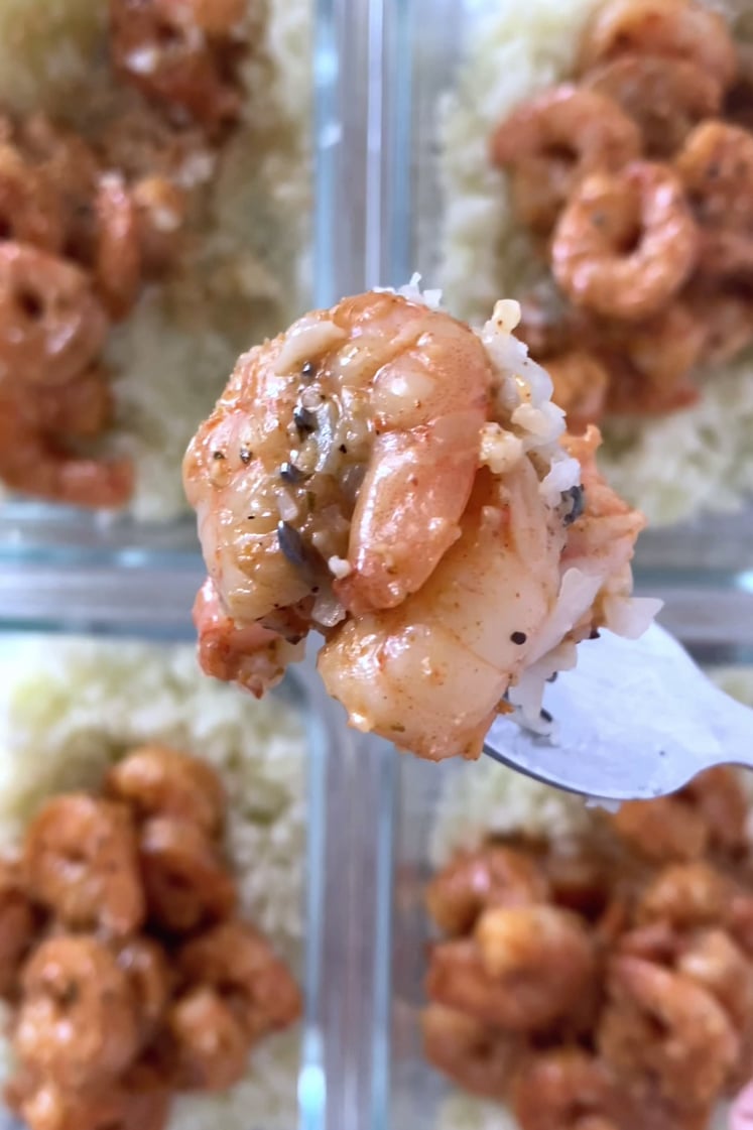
Input: How far would I have to move to get from the seasoned shrimp at (333,447) to the food on fork at (403,522) in a straight line (m)?
Output: They're about 0.014 m apart.
Input: Let me know the depth of the seasoned shrimp at (333,447). Report lengths in m.
Output: 0.161 m, roughly.
Input: If I'm looking through this camera, how far away is the food on fork at (403,522) (m)?
Output: The camera is 0.153 m from the food on fork at (403,522).
Input: Can you measure point (268,396) to point (286,444) (m)?
Output: Somewhere around 0.007 m.
Input: What depth does the camera see point (379,318) at (m)?
Output: 0.164 m or so.
